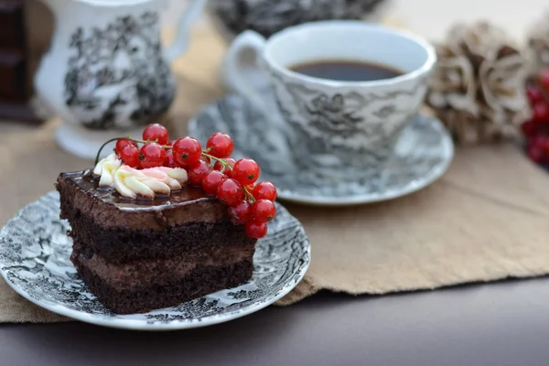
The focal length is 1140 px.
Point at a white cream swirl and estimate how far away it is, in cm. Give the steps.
Pixel: (139, 178)
Opposite edges: (93, 173), (185, 183)
Size in the image = sqrt((185 - 93)**2 + (183 - 173)**2) = 93 px
Real size ~ 4.0 cm
Depth = focal length * real size / size in the image = 1140 * 4.0 / 93 = 49.0 cm
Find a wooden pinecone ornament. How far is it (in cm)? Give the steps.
Pixel: (479, 84)
Opposite edges: (473, 24), (484, 142)
Size in the image = sqrt((484 - 473)**2 + (142 - 24)**2) = 119 px
Real size ~ 6.9 cm
Depth = focal length * real size / size in the image = 1140 * 6.9 / 119 = 66.1 cm
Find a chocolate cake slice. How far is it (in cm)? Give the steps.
Pixel: (152, 243)
Opposite edges: (62, 218), (251, 267)
Size in the image = sqrt((251 - 62)**2 + (267 - 218)**2) = 195 px
Real size ~ 8.6 cm
Depth = focal length * real size / size in the image = 1140 * 8.6 / 195 = 50.3 cm
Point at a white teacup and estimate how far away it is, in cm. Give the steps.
Pixel: (334, 102)
Opposite edges: (224, 71), (420, 104)
Size in the image = sqrt((420 - 224)**2 + (104 - 71)**2) = 199 px
Real size ~ 10.7 cm
Depth = focal length * real size / size in the image = 1140 * 10.7 / 199 = 61.3 cm
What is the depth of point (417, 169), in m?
0.623
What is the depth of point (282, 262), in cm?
53.3
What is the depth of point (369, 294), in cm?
53.1
